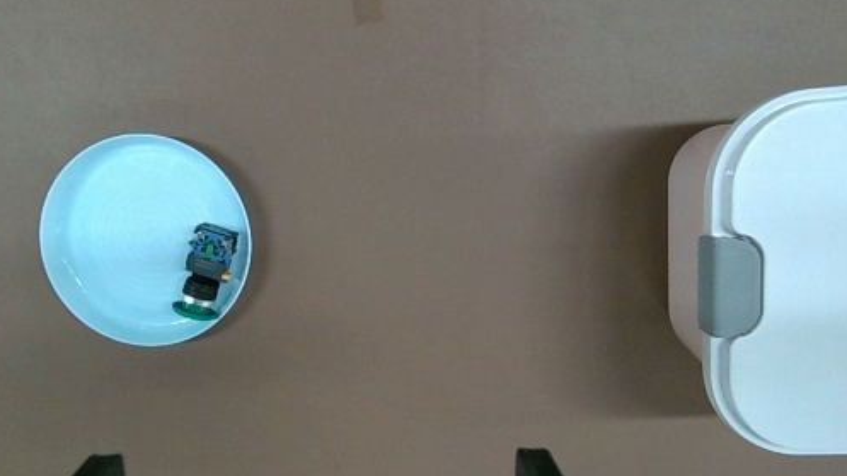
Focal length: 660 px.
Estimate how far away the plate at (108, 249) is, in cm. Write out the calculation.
Actual size ≈ 18.4 cm
Opposite edges: (145, 133), (145, 345)
Size in the image = 345 - 133 = 212 px
Depth = focal length · actual size / size in the image = 660 · 18.4 / 212 = 57.3 cm
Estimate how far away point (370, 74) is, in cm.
55.3
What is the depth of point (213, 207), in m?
0.572
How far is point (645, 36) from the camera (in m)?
0.538
